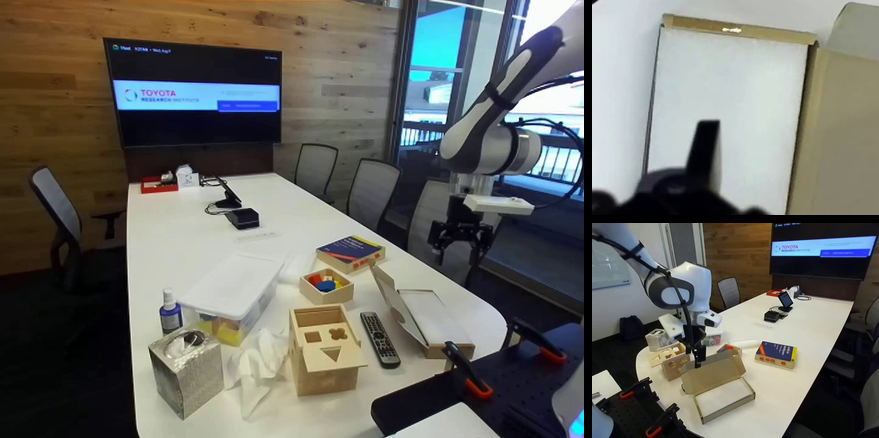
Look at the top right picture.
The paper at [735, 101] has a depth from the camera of 394 mm.
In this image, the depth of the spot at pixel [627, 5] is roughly 401 mm.
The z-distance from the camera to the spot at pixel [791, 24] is 417 mm.
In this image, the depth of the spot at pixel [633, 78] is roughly 415 mm.
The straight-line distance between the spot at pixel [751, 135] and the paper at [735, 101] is 31 mm.
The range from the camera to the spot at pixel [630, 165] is 431 mm.
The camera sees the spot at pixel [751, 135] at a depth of 400 mm.
